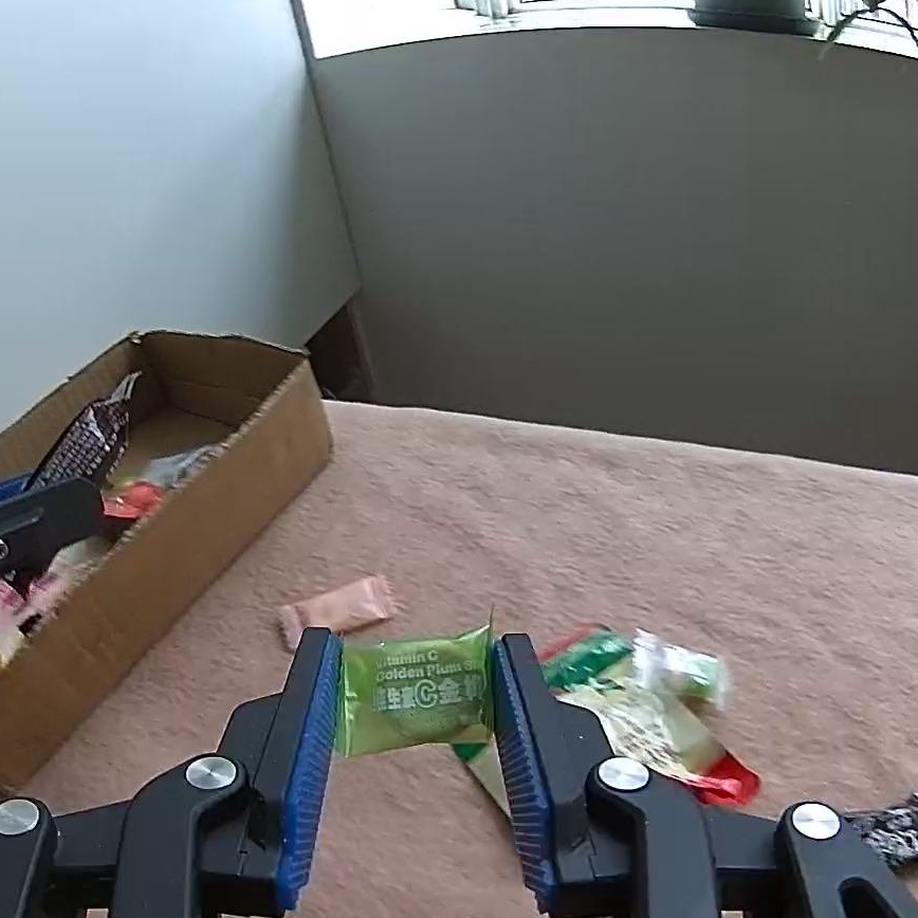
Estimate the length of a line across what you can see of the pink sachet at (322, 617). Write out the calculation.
Actual size ≈ 5.1 cm
Opposite edges: (281, 632), (392, 594)
Size in pixels = √((392 − 281)² + (632 − 594)²) = 117 px
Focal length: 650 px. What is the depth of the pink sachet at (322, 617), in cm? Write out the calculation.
Depth = focal length × actual size / size in pixels = 650 × 5.1 / 117 = 28.3 cm
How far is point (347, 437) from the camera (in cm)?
36.6
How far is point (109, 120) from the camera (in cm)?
43.8
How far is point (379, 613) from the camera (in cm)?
26.9
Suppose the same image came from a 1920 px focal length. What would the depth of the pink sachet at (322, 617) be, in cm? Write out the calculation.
Depth = focal length × actual size / size in pixels = 1920 × 5.1 / 117 = 83.7 cm
